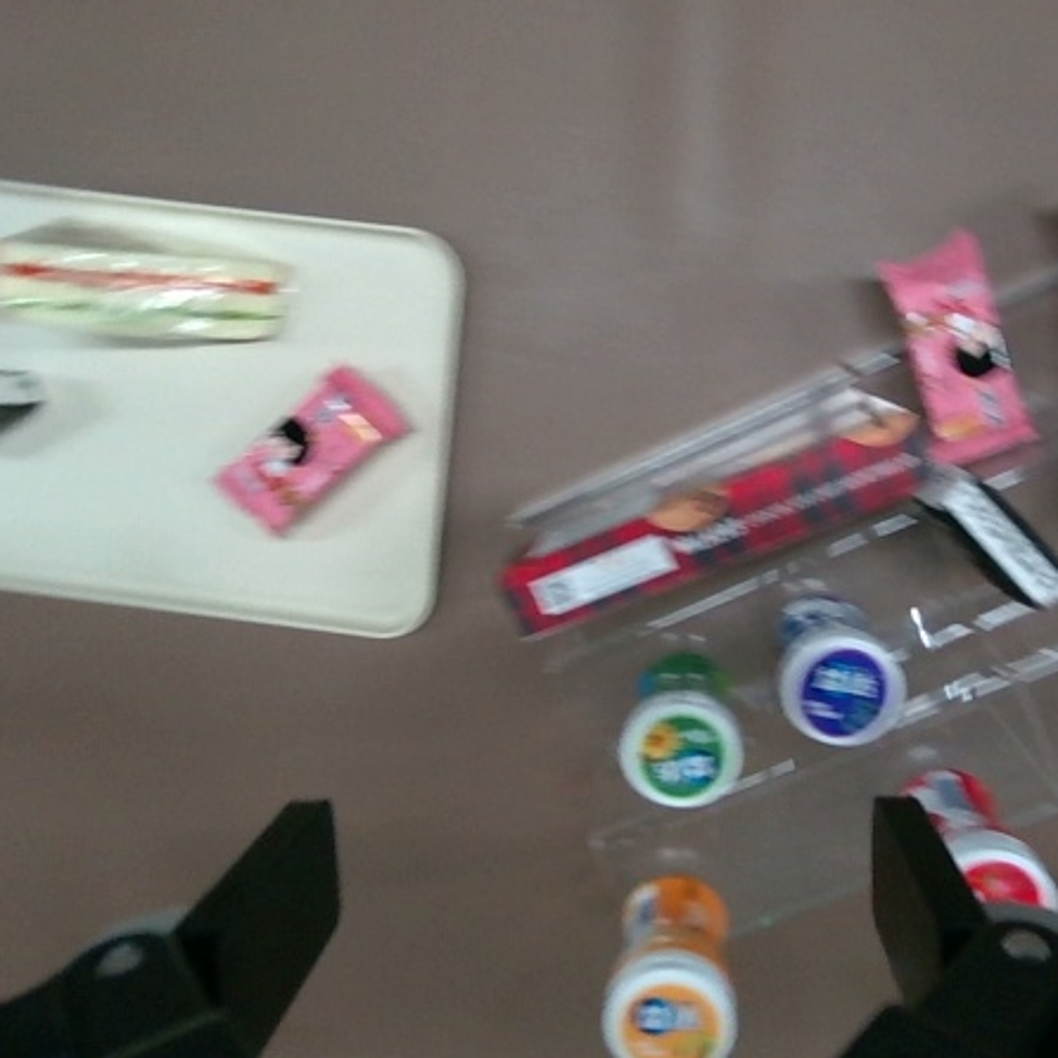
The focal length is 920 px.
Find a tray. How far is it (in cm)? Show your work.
Pixel: (93, 504)
Edge pixels: (142, 607), (190, 204)
Size in the image = √((190 - 142)² + (607 - 204)²) = 406 px
Actual size ≈ 27.1 cm
Distance from the camera = focal length · actual size / size in the image = 920 · 27.1 / 406 = 61.4 cm
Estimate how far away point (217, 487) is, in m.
0.606
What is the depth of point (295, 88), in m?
0.569
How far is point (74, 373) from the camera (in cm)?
60.0
